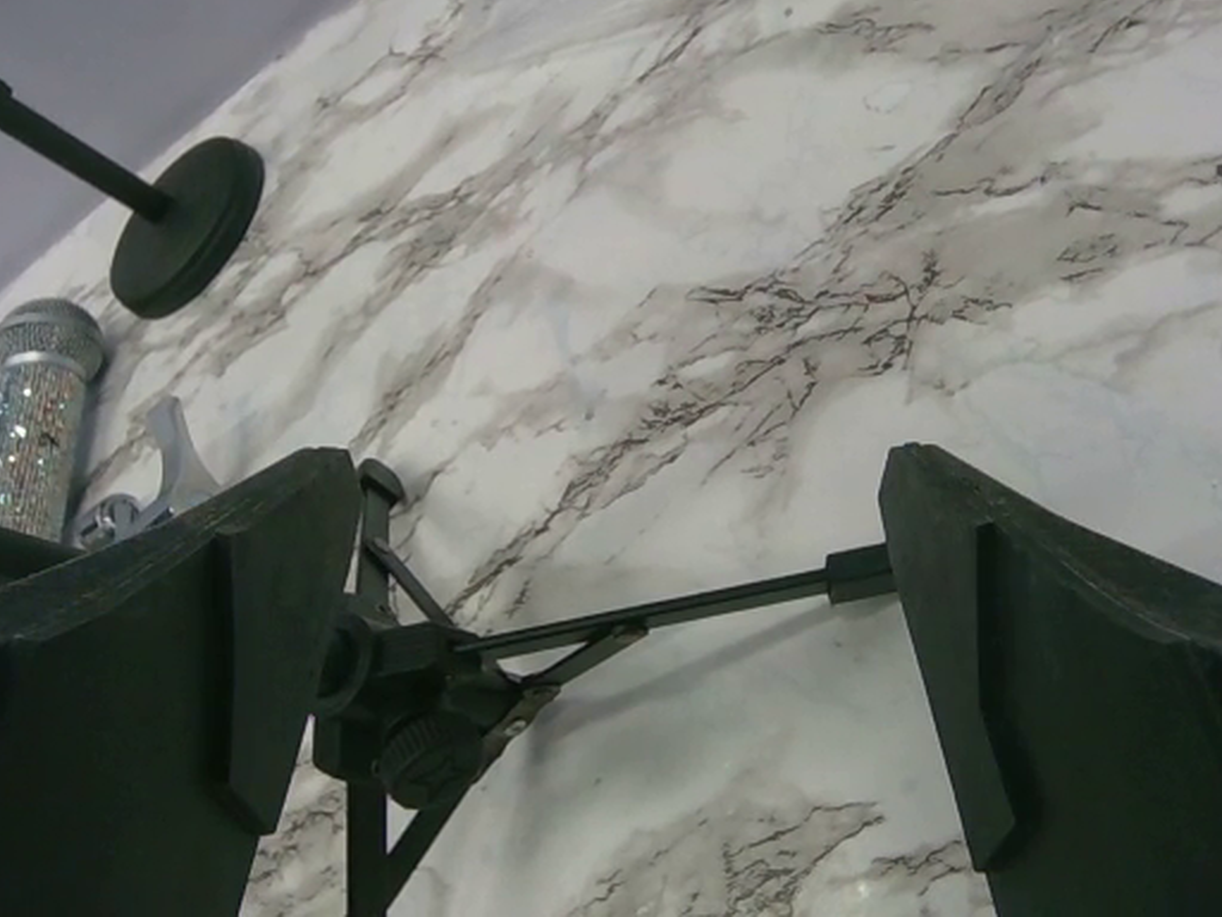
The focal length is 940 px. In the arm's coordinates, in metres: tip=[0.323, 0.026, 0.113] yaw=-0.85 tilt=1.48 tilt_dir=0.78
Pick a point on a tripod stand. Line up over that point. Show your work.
Tripod stand: pixel (418, 708)
Where the gripper would land: (867, 630)
Error right in the image: about -0.084 m
Error up in the image: about -0.018 m
Image right, in the arm's axes = (cos(yaw), sin(yaw)) = (cos(-0.85), sin(-0.85)) = (0.660, -0.751)
Image up, in the arm's axes = (-sin(yaw), cos(yaw)) = (0.751, 0.660)
Move = error right * image right + error up * image up = -0.084 * (0.660, -0.751) + (-0.018) * (0.751, 0.660) = (-0.069, 0.051) m
Goal = tip + move = (0.323, 0.026) + (-0.069, 0.051) = (0.254, 0.077) m
Distance to move = sqrt((-0.069)^2 + 0.051^2) = 0.086 m
Lined up before the move (within 0.02 m)? 0.086 >= 0.02, so no
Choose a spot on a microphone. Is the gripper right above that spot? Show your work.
Microphone: pixel (46, 345)
Where the gripper would land: (867, 630)
Error right in the image: about -0.391 m
Error up in the image: about 0.197 m
Image right, in the arm's axes = (cos(yaw), sin(yaw)) = (cos(-0.85), sin(-0.85)) = (0.660, -0.751)
Image up, in the arm's axes = (-sin(yaw), cos(yaw)) = (0.751, 0.660)
Move = error right * image right + error up * image up = -0.391 * (0.660, -0.751) + 0.197 * (0.751, 0.660) = (-0.110, 0.424) m
Goal = tip + move = (0.323, 0.026) + (-0.110, 0.424) = (0.213, 0.450) m
Distance to move = sqrt((-0.110)^2 + 0.424^2) = 0.438 m
Lined up (within 0.02 m)? 0.438 >= 0.02, so no
